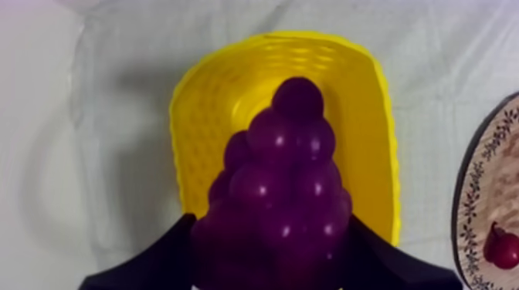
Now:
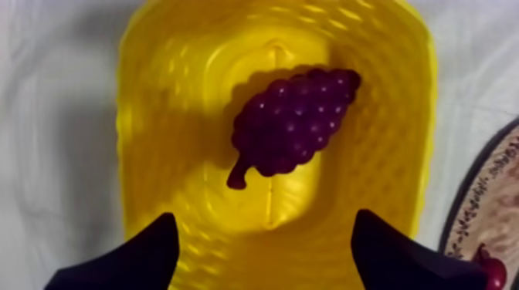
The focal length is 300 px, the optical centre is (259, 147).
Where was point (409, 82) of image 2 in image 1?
[373, 98]
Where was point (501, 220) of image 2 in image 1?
[508, 198]
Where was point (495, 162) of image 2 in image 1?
[486, 146]
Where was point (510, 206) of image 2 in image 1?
[514, 183]
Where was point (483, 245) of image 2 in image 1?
[496, 223]
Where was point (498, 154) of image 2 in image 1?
[487, 139]
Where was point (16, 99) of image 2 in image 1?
[83, 158]
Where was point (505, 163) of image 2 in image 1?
[497, 145]
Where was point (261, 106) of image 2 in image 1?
moved
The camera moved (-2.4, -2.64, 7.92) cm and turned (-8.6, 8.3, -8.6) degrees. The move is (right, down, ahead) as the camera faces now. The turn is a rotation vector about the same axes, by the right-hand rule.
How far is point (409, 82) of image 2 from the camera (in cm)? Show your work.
In image 1: (373, 98)
Lens distortion: too large to triangulate
Depth by eye ~ 17.1 cm
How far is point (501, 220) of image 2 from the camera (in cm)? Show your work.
In image 1: (508, 198)
Lens distortion: too large to triangulate
Depth by eye ~ 28.1 cm
